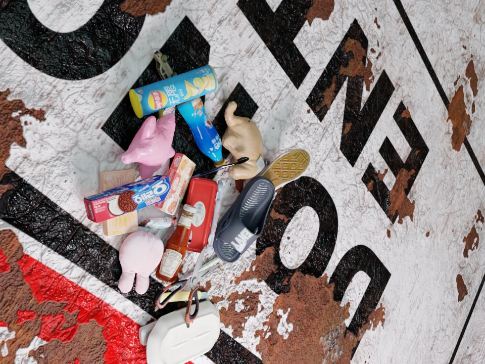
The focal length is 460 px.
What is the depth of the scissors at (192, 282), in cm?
120.6
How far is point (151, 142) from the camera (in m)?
1.088
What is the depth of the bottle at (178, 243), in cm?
120.5
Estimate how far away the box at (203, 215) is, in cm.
126.7
